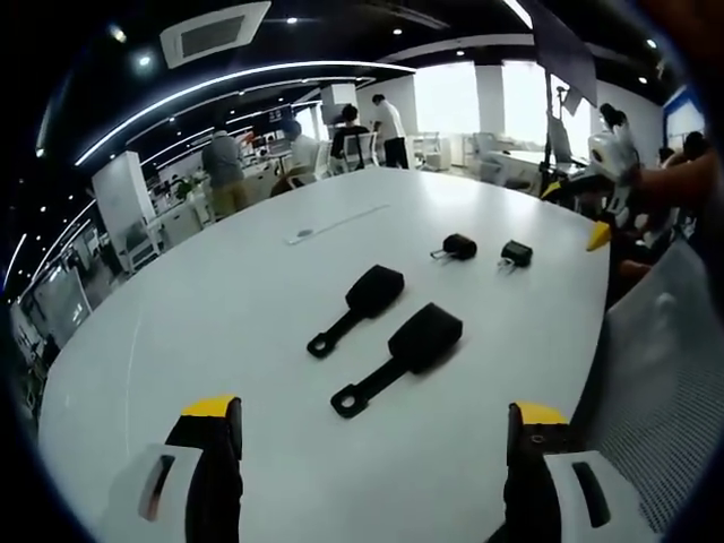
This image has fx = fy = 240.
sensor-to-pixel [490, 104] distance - 2.81 meters
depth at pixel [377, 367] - 0.25 meters
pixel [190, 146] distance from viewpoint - 3.59 meters
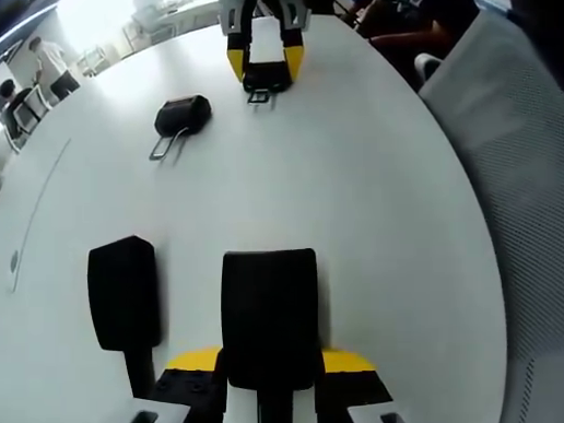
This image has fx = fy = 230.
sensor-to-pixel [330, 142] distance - 0.18 meters
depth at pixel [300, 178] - 0.17 meters
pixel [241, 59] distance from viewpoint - 0.23 meters
